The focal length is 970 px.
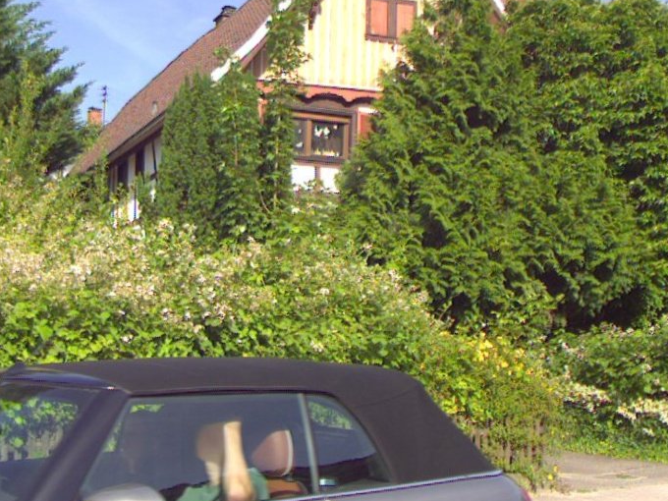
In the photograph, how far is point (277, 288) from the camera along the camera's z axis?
883cm

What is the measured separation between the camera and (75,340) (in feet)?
23.3

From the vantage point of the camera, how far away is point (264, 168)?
1298 centimetres

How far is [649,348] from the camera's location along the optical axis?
50.9 ft

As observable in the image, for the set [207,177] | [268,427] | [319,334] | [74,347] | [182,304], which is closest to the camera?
[268,427]

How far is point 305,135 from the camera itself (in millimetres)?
21999

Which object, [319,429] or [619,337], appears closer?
[319,429]

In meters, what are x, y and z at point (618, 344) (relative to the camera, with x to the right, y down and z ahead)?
(4.30, 1.45, 16.24)

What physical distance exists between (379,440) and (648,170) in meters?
16.6

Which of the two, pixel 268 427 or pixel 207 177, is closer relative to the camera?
pixel 268 427

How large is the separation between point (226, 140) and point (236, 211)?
86 cm

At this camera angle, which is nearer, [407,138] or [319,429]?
[319,429]

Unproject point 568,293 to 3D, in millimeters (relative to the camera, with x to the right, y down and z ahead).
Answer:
(4101, 792, 18738)

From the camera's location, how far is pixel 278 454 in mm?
4432

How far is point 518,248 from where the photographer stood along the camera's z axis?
18.3 metres

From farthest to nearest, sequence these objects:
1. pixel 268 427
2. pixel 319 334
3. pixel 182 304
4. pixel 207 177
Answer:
pixel 207 177
pixel 319 334
pixel 182 304
pixel 268 427

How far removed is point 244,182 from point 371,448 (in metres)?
8.17

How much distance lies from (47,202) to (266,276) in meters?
5.65

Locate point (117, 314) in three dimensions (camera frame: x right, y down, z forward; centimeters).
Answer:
(-173, 48, 758)

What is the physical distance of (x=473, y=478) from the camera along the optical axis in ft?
12.6

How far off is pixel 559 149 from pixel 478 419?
15805 mm

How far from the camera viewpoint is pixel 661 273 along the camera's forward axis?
63.8 ft

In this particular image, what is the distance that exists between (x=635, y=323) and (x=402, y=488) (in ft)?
43.5
